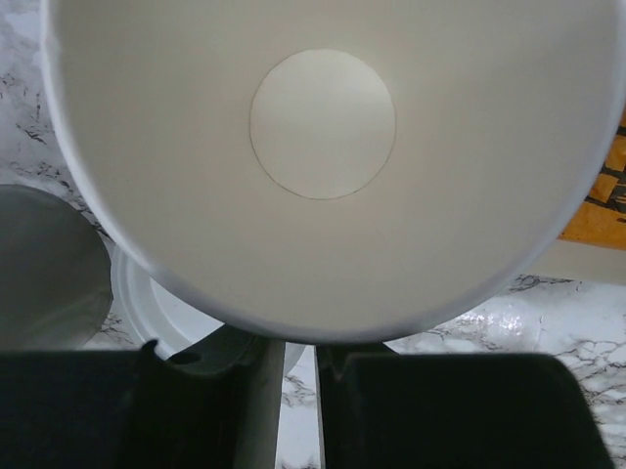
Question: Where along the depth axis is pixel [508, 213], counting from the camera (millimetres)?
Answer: Somewhere near 70 mm.

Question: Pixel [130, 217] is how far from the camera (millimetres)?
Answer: I'd estimate 63 mm.

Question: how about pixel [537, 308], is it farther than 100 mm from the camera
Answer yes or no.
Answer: yes

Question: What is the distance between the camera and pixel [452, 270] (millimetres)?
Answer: I'd estimate 72 mm.

